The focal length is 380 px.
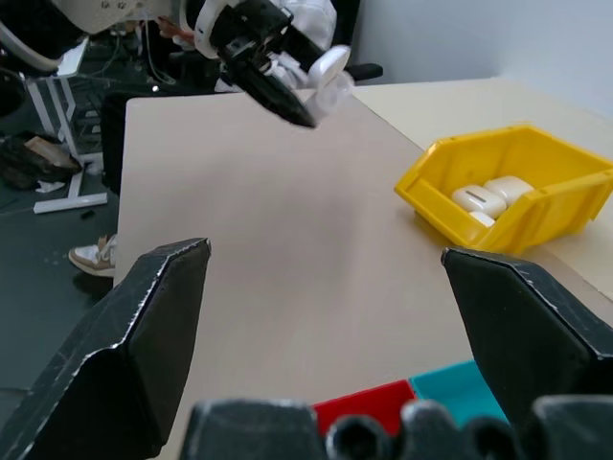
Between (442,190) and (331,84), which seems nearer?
(331,84)

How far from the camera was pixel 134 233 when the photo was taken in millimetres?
356

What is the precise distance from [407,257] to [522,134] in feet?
0.730

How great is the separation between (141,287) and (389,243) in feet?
1.036

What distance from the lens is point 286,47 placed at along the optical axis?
32.5 cm

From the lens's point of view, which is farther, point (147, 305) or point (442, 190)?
point (442, 190)

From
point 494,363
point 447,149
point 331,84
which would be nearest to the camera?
point 494,363

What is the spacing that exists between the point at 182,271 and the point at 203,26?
263 millimetres

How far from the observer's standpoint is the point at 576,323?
6.1 centimetres

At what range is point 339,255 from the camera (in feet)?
1.131

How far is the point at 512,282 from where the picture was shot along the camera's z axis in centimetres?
7.3

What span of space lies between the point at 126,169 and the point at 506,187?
0.437 metres

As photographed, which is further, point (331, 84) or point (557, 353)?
point (331, 84)

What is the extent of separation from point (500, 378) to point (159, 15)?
1.089 feet

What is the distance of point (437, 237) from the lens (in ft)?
1.222

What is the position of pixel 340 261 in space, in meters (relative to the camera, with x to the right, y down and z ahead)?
(0.034, 0.027, 0.339)

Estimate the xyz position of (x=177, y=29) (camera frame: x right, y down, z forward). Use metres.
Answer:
(-0.106, -0.171, 0.320)

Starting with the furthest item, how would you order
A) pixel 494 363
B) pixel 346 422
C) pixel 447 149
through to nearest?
pixel 447 149, pixel 494 363, pixel 346 422

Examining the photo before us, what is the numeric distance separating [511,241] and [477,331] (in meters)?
0.278

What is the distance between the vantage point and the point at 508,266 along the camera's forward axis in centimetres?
7.6

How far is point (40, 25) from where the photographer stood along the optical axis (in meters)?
0.261

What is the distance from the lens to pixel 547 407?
0.165ft

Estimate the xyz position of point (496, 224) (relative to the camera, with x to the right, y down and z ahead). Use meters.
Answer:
(0.159, -0.005, 0.308)
